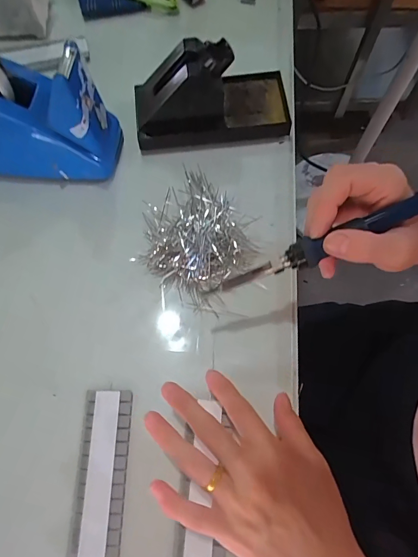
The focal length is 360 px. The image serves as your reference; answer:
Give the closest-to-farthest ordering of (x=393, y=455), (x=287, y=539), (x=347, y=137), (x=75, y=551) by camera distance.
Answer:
(x=287, y=539) → (x=75, y=551) → (x=393, y=455) → (x=347, y=137)

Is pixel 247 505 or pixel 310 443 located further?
pixel 310 443

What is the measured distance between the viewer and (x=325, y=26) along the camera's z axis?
1.08 m

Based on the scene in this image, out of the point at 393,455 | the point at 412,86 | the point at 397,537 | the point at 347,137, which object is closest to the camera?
the point at 397,537

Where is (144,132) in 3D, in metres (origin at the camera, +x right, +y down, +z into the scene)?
(-0.067, -0.148, 0.385)

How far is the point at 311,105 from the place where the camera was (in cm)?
132.5

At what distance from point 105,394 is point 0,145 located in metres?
0.26

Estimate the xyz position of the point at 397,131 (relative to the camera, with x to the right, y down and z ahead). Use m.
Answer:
(0.698, -0.534, 1.410)

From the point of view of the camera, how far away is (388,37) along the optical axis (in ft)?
3.49

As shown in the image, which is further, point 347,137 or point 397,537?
point 347,137

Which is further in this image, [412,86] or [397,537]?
[412,86]

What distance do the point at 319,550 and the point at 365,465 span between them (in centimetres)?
20.7

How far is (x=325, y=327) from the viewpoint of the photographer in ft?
1.54

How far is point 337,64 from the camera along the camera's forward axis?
1260 mm

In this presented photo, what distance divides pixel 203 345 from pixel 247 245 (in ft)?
0.35

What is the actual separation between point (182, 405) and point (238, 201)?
8.24 inches

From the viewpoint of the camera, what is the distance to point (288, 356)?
310 millimetres

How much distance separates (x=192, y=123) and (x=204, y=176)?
0.190 feet

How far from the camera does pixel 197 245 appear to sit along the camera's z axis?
1.117 feet

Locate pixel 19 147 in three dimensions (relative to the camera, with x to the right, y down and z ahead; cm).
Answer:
(-18.1, -12.2, 34.9)

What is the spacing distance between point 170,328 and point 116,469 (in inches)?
4.94

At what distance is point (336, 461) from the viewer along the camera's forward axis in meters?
0.38

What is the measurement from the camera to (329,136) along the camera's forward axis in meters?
1.40
